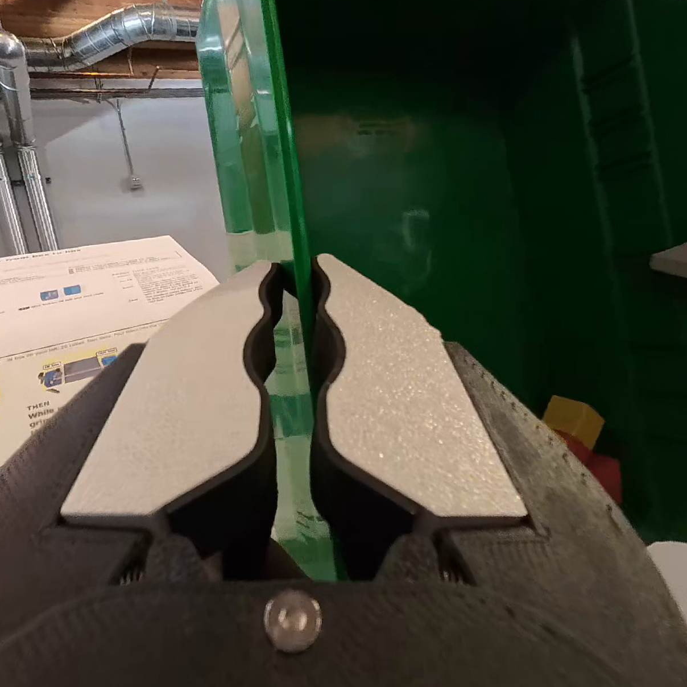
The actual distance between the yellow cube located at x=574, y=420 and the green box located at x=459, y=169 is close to 6 inches.
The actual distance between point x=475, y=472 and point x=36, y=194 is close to 178 inches.
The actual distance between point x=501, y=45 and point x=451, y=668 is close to 11 inches.
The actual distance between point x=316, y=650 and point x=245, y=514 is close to 1 inch.
